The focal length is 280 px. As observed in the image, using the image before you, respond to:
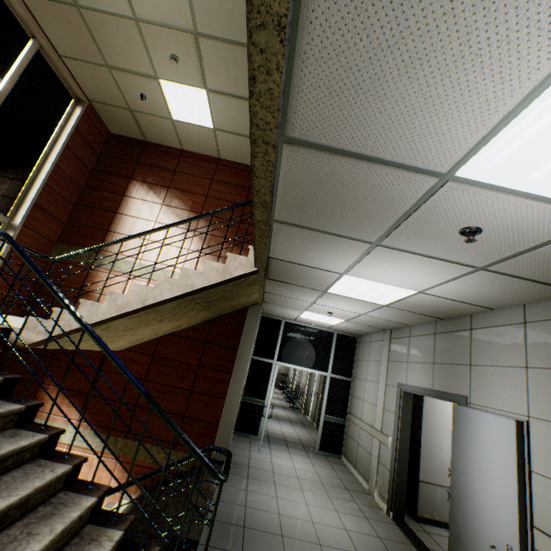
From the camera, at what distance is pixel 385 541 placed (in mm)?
3953

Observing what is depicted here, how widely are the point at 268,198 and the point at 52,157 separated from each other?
6.37m

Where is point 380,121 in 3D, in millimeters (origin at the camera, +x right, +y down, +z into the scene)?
(514, -756, 1354)

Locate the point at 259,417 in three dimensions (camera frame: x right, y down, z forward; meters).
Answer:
(-0.43, 3.86, 7.51)

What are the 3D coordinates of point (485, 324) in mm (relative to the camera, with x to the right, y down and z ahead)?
(2774, 641, 3631)

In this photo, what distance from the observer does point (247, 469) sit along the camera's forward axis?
208 inches

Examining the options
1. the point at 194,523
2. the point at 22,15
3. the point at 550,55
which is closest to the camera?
the point at 550,55

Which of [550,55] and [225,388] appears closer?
[550,55]

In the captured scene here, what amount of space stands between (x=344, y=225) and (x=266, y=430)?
8103 millimetres

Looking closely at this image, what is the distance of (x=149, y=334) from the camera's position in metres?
5.29

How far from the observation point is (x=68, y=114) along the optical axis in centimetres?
616

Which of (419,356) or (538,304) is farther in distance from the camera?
(419,356)

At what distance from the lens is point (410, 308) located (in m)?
4.31

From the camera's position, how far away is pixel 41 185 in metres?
5.71

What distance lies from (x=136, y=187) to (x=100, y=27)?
3.06 m

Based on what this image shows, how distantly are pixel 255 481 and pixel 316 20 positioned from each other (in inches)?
236

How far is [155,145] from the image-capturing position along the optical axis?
24.2 feet

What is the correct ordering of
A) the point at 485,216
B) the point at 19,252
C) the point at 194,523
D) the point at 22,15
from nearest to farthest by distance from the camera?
1. the point at 485,216
2. the point at 19,252
3. the point at 194,523
4. the point at 22,15

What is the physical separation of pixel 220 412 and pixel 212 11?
6996mm

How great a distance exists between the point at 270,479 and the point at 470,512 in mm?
3327

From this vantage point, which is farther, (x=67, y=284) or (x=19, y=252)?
(x=67, y=284)

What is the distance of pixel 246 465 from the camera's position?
5484mm

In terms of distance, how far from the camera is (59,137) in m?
6.02
